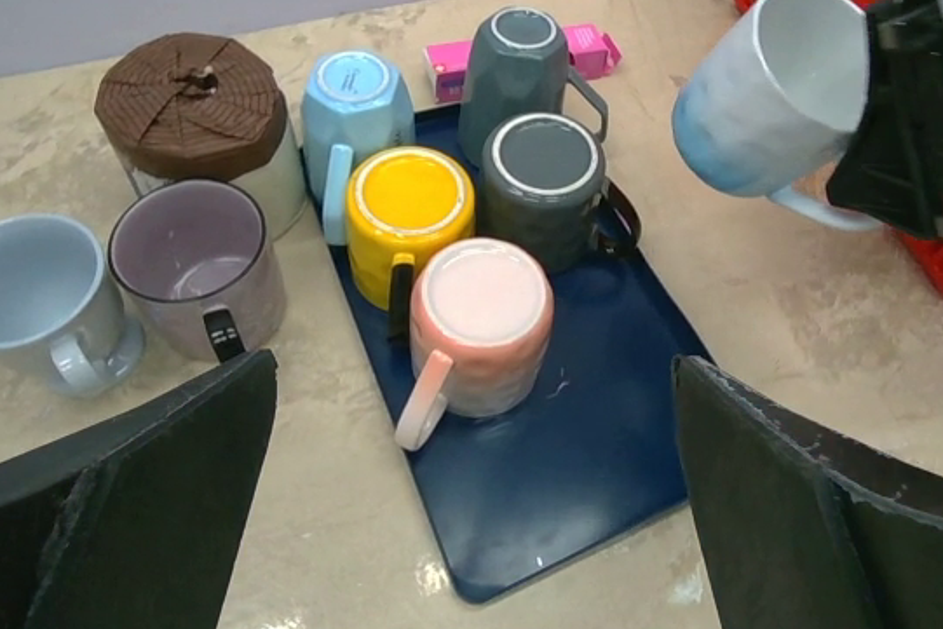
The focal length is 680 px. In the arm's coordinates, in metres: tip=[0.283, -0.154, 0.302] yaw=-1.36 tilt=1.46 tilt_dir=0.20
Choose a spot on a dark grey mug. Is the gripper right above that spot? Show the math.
Dark grey mug: at (546, 192)
Spot straight below the gripper: (459, 596)
Offset right in the image ≈ 0.046 m
Offset up in the image ≈ 0.221 m
Image right, in the arm's axes = (cos(yaw), sin(yaw)) = (cos(-1.36), sin(-1.36)) = (0.209, -0.978)
Image up, in the arm's axes = (-sin(yaw), cos(yaw)) = (0.978, 0.209)
Move = offset right × image right + offset up × image up = 0.046 × (0.209, -0.978) + 0.221 × (0.978, 0.209) = (0.226, 0.001) m
New position = tip + move = (0.283, -0.154) + (0.226, 0.001) = (0.509, -0.153) m
Length of the move = √(0.226² + 0.001²) = 0.226 m
Lined up (within 0.02 m)? 0.226 ≥ 0.02, so no
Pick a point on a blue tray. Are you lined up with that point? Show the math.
Blue tray: at (535, 485)
Spot straight below the gripper: (459, 596)
Offset right in the image ≈ 0.045 m
Offset up in the image ≈ 0.064 m
Image right, in the arm's axes = (cos(yaw), sin(yaw)) = (cos(-1.36), sin(-1.36)) = (0.209, -0.978)
Image up, in the arm's axes = (-sin(yaw), cos(yaw)) = (0.978, 0.209)
Move = offset right × image right + offset up × image up = 0.045 × (0.209, -0.978) + 0.064 × (0.978, 0.209) = (0.072, -0.031) m
New position = tip + move = (0.283, -0.154) + (0.072, -0.031) = (0.355, -0.185) m
Length of the move = √(0.072² + (-0.031)²) = 0.078 m
Lined up (within 0.02 m)? 0.078 ≥ 0.02, so no
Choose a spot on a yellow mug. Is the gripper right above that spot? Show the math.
Yellow mug: at (412, 197)
Spot straight below the gripper: (459, 596)
Offset right in the image ≈ -0.038 m
Offset up in the image ≈ 0.215 m
Image right, in the arm's axes = (cos(yaw), sin(yaw)) = (cos(-1.36), sin(-1.36)) = (0.209, -0.978)
Image up, in the arm's axes = (-sin(yaw), cos(yaw)) = (0.978, 0.209)
Move = offset right × image right + offset up × image up = -0.038 × (0.209, -0.978) + 0.215 × (0.978, 0.209) = (0.202, 0.082) m
New position = tip + move = (0.283, -0.154) + (0.202, 0.082) = (0.485, -0.072) m
Length of the move = √(0.202² + 0.082²) = 0.218 m
Lined up (within 0.02 m)? 0.218 ≥ 0.02, so no
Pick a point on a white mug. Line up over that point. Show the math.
White mug: at (771, 105)
Spot straight below the gripper: (459, 596)
Offset right in the image ≈ 0.137 m
Offset up in the image ≈ 0.177 m
Image right, in the arm's axes = (cos(yaw), sin(yaw)) = (cos(-1.36), sin(-1.36)) = (0.209, -0.978)
Image up, in the arm's axes = (-sin(yaw), cos(yaw)) = (0.978, 0.209)
Move = offset right × image right + offset up × image up = 0.137 × (0.209, -0.978) + 0.177 × (0.978, 0.209) = (0.202, -0.097) m
New position = tip + move = (0.283, -0.154) + (0.202, -0.097) = (0.485, -0.251) m
Length of the move = √(0.202² + (-0.097)²) = 0.224 m
Lined up before the move (within 0.02 m)? 0.224 ≥ 0.02, so no
